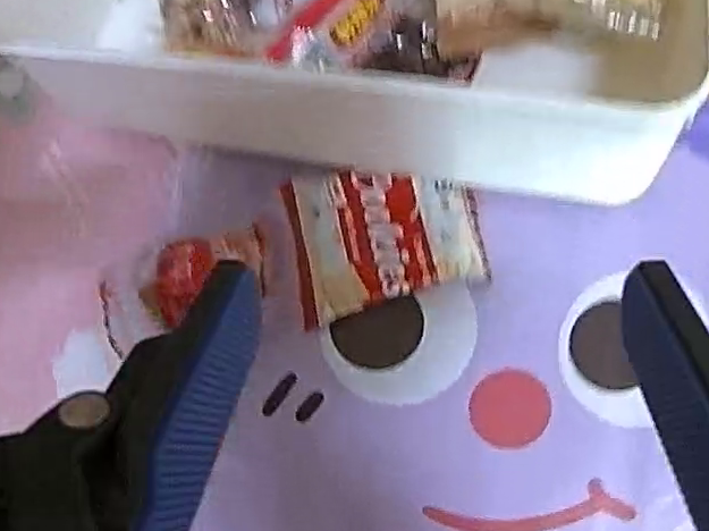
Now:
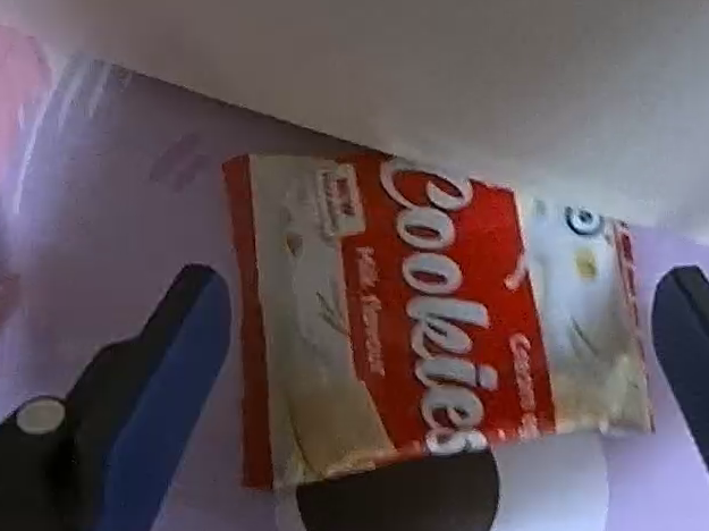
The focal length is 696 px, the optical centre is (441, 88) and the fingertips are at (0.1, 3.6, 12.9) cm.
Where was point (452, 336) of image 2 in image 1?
[387, 242]
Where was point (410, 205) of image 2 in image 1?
[365, 189]
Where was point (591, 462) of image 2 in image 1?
[465, 298]
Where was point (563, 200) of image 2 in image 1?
[430, 177]
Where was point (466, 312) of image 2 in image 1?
[393, 230]
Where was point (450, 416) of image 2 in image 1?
[391, 277]
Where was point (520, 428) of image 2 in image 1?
[422, 278]
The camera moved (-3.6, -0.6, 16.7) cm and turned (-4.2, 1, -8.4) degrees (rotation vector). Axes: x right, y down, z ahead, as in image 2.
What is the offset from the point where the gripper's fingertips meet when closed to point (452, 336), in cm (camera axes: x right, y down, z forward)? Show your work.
In image 1: (387, 242)
Lens distortion: small
Without the rotation = (387, 242) rotated by (4.2, -1, 8.4) degrees = (358, 179)
Shift in y = 179 - 336 = -157 px
Pixels from centre = 179 - 88 = 91 px
Depth = (focal length · move down - pixels from centre · move ahead) / shift = (696 · (-0.6) - 91 · 16.7) / (-157) = (-417.6 - 1519.7) / (-157) = -1937.3 / (-157) = 12.3 cm
Right of the camera ≈ 0.2 cm
Down from the camera ≈ 4.6 cm
From the fingertips = (right, down, depth) - fingertips = (0.2, 4.6, 12.3) - (0.1, 3.6, 12.9) = (0.1, 1.0, -0.6) cm
Between the fingers? yes
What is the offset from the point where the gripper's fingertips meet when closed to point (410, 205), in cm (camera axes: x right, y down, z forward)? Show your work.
In image 1: (365, 189)
Lens distortion: small
Without the rotation = (365, 189) rotated by (4.2, -1, 8.4) degrees = (343, 125)
Shift in y = 125 - 205 = -80 px
Pixels from centre = 125 - 88 = 37 px
Depth = (focal length · move down - pixels from centre · move ahead) / shift = (696 · (-0.6) - 37 · 16.7) / (-80) = (-417.6 - 617.9) / (-80) = -1035.5 / (-80) = 12.9 cm
Right of the camera = (x - centre x) · depth / focal length = (410 - 441) · 12.9 / 696 = -0.6 cm
Down from the camera = (y - centre y) · depth / focal length = (205 - 88) · 12.9 / 696 = 2.2 cm
From the fingertips = (right, down, depth) - fingertips = (-0.6, 2.2, 12.9) - (0.1, 3.6, 12.9) = (-0.7, -1.4, 0.0) cm
Between the fingers? maybe
